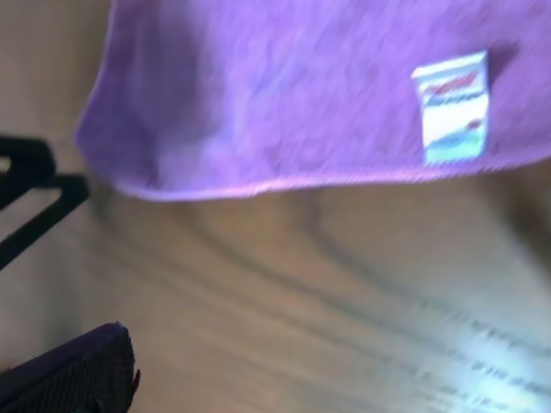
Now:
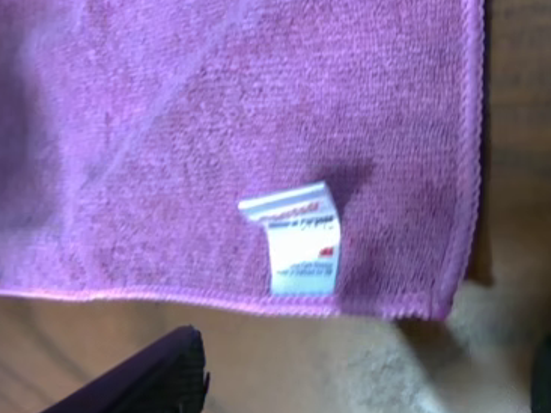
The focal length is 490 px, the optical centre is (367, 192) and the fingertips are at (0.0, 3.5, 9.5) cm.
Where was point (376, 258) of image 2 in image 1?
[521, 122]
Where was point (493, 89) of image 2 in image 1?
out of view
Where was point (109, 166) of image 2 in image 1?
[274, 79]
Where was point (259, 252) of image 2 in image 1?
[413, 131]
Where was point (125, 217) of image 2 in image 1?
[293, 115]
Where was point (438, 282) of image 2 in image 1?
out of view
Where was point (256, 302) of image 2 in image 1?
[411, 171]
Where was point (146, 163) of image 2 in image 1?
[315, 67]
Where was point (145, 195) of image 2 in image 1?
[312, 94]
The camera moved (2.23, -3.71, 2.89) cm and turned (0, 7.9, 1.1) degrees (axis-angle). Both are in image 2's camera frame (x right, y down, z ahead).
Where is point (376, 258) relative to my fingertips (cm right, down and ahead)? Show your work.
In image 1: (521, 122)
Lens distortion: small
Corrected for the turn = (521, 122) rotated by (0, -7.9, -1.1) degrees = (448, 122)
Parallax in y = 122 − 258 = -136 px
Pixels from centre = 122 − 192 = -70 px
Depth = (focal length × move down − pixels from centre × move ahead) / parallax = (490 × (-3.71) − (-70) × 2.89) / (-136) = (-1817.9 − (-202.3)) / (-136) = -1615.6 / (-136) = 11.9 cm
Right of the camera = (x − centre x) × depth / focal length = (376 − 367) × 11.9 / 490 = 0.2 cm
Down from the camera = (y − centre y) × depth / focal length = (258 − 192) × 11.9 / 490 = 1.6 cm
Offset = (right, down, depth) − fingertips = (0.2, 1.6, 11.9) − (0.0, 3.5, 9.5) = (0.2, -1.9, 2.4) cm
Between the fingers? no
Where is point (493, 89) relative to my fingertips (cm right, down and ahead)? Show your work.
In image 1: out of view, so can't triangulate
Depth ≈ 11.1 cm
Right of the camera = (x − centre x) × depth / focal length = (493 − 367) × 11.1 / 490 = 2.9 cm
Down from the camera = (y − centre y) × depth / focal length = (89 − 192) × 11.1 / 490 = -2.3 cm
Offset = (right, down, depth) − fingertips = (2.9, -2.3, 11.1) − (0.0, 3.5, 9.5) = (2.9, -5.8, 1.6) cm
Between the fingers? no
